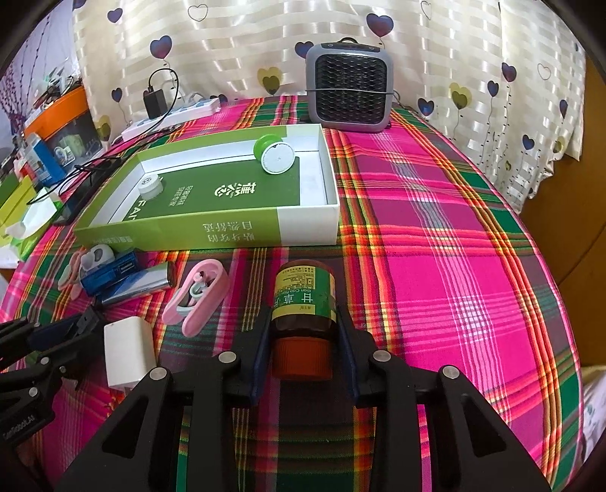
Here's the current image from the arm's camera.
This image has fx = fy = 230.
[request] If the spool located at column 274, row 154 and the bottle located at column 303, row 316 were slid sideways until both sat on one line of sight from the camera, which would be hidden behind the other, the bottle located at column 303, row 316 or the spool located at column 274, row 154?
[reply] the spool
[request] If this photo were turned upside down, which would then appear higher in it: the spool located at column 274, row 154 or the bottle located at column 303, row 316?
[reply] the bottle
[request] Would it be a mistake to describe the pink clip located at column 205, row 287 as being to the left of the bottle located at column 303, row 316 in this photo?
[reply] no
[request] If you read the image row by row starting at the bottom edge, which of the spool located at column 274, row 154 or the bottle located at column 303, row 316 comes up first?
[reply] the bottle
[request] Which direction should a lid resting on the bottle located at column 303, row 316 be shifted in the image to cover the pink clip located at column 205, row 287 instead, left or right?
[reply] left
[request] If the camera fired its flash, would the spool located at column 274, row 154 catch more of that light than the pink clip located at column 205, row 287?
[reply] no
